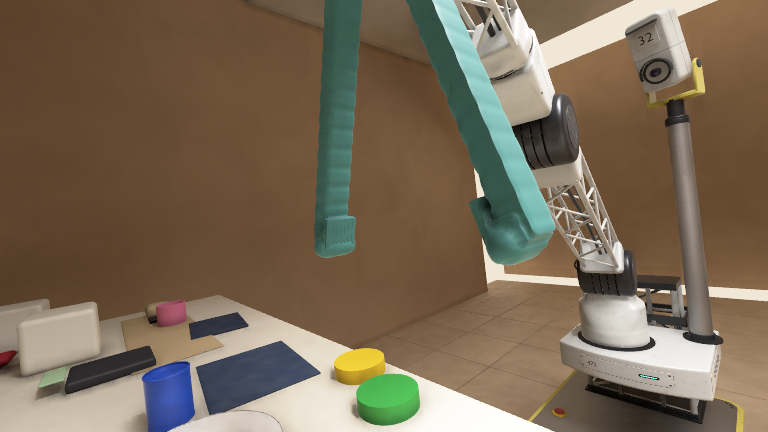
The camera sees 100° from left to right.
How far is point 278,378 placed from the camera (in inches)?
25.36

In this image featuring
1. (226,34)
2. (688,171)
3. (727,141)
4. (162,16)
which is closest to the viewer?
(688,171)

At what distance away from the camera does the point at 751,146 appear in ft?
9.750

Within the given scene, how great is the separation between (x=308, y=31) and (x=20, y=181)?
2.054 metres

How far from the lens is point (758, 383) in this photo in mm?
1654

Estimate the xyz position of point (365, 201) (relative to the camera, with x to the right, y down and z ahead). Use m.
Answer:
(-0.165, -0.129, 2.875)

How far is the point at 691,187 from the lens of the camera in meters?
0.965

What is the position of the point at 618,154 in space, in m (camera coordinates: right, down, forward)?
(2.712, -0.711, 3.732)

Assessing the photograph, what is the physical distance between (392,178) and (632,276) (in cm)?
231.1

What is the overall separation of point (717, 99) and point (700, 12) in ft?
2.860

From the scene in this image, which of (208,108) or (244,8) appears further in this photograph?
(244,8)

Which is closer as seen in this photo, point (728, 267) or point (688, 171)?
point (688, 171)

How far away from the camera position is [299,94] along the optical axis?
252.9 centimetres

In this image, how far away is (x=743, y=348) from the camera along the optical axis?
2008mm

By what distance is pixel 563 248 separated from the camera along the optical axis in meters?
4.264

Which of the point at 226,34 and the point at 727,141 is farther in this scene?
the point at 727,141

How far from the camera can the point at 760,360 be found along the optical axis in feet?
6.095

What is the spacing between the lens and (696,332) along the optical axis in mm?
980

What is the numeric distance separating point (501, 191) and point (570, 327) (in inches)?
117.29

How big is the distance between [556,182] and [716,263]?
392.8cm

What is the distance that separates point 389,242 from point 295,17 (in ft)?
6.618

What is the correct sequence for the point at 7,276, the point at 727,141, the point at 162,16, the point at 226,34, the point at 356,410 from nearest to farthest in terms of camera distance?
the point at 356,410
the point at 7,276
the point at 162,16
the point at 226,34
the point at 727,141

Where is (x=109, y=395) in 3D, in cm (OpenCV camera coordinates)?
(-56.3, 36.8, 66.1)
